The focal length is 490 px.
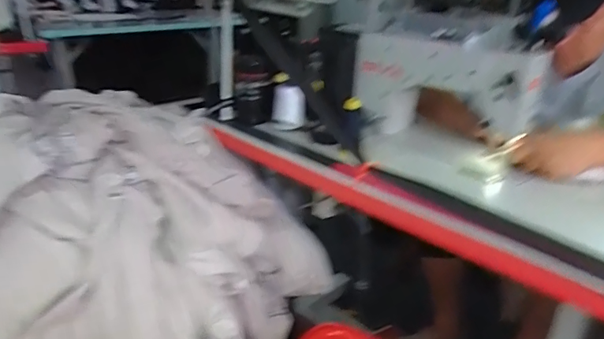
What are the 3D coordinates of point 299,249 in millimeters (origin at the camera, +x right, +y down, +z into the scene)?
(-6, 168, 1023)

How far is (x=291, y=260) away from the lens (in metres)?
1.019

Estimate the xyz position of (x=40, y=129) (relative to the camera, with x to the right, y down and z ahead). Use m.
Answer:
(-0.472, -0.072, 0.881)

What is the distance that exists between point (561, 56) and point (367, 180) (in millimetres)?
522

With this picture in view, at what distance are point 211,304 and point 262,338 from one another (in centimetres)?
23.7

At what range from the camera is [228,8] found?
1153mm

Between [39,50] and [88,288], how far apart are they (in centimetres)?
148.2

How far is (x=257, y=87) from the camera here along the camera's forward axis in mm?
1132

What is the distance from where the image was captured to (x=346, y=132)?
1096 millimetres

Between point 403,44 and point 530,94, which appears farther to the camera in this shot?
point 403,44

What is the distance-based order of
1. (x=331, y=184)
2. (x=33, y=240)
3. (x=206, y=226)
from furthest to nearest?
(x=331, y=184) → (x=206, y=226) → (x=33, y=240)

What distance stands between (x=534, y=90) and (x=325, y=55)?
1.525 feet

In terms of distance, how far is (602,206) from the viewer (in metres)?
0.943

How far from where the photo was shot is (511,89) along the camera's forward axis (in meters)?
0.928

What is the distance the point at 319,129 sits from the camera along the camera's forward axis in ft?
3.628

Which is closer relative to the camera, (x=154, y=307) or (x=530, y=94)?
(x=154, y=307)

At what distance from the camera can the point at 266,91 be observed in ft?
3.737

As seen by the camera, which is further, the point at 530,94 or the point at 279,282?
the point at 279,282

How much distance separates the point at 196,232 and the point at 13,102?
1.581 feet

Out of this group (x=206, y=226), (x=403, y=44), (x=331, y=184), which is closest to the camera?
(x=206, y=226)

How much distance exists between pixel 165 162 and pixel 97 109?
203mm

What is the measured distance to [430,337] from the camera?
1.384 meters

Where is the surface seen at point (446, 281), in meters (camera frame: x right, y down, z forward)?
(0.400, 0.311, 1.348)
